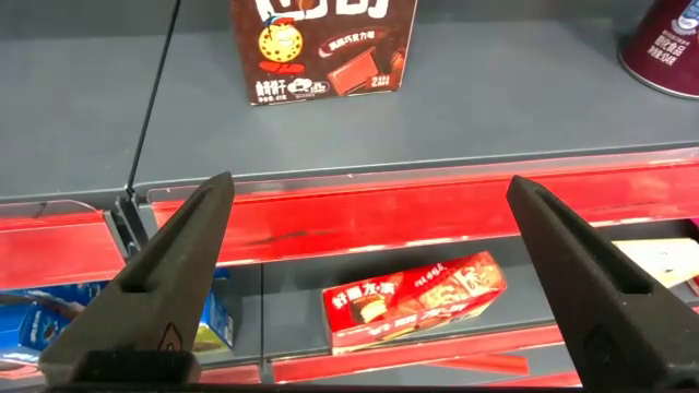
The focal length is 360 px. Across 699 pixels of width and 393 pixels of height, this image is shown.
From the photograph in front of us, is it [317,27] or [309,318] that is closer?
[317,27]

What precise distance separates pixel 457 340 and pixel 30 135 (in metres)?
0.544

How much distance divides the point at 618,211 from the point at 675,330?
0.181 m

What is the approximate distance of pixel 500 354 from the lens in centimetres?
53.5

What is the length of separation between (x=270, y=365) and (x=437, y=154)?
0.459 m

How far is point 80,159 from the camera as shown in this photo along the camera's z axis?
0.618 feet

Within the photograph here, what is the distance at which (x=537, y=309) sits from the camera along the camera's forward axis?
0.561 meters

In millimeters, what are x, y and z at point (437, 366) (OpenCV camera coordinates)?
(134, 254, 530)

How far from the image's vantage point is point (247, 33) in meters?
0.173

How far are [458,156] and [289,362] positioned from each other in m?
0.450

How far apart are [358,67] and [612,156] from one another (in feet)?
0.493

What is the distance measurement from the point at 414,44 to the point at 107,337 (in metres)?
0.242

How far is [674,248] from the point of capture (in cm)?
48.9

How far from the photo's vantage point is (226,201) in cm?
11.4

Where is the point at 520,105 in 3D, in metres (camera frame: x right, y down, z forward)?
(0.106, -0.055, 0.217)

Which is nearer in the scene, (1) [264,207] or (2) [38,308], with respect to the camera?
(1) [264,207]

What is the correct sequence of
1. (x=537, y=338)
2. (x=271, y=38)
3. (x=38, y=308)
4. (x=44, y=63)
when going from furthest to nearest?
(x=537, y=338)
(x=38, y=308)
(x=44, y=63)
(x=271, y=38)

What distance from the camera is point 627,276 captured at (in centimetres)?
7.9

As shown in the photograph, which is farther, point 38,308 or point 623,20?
point 38,308

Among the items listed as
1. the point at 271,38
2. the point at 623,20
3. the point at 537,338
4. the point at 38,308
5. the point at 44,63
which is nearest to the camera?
the point at 271,38

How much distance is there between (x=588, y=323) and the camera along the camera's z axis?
0.081 metres

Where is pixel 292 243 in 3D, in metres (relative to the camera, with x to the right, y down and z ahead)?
(-0.031, 0.027, 0.198)

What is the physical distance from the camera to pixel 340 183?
0.186 metres
